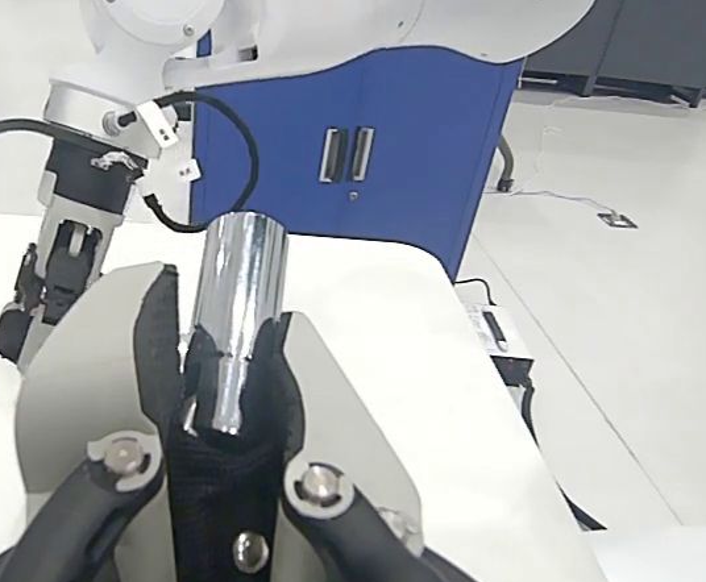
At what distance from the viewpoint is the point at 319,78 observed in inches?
48.43

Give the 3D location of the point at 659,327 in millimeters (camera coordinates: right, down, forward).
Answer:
(915, 113, 2096)

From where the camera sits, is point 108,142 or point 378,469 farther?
point 108,142

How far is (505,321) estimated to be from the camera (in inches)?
69.87

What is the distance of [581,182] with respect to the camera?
3.139 meters

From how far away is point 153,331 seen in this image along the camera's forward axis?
0.111 metres

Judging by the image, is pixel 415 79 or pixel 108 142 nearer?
pixel 108 142

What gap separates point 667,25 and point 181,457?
510.6 cm

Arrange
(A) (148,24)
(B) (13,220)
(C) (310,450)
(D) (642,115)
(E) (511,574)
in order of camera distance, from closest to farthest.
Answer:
(C) (310,450)
(A) (148,24)
(E) (511,574)
(B) (13,220)
(D) (642,115)

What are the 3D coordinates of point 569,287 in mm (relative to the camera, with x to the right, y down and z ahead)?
(696, -7, 2229)

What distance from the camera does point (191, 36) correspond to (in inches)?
13.45

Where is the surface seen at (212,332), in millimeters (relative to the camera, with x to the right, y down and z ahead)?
(-26, 8, 116)

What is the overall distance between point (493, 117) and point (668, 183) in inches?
90.33

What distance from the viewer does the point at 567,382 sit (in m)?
1.760

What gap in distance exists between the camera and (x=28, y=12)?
4.988m

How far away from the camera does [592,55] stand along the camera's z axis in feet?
14.660

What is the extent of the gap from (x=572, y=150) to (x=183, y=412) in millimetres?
3691

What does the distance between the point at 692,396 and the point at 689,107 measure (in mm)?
3590

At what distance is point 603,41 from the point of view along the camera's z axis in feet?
14.540

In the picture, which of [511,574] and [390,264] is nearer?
[511,574]

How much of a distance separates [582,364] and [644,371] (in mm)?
169

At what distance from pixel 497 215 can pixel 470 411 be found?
2204mm

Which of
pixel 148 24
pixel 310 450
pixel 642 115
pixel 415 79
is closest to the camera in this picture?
pixel 310 450
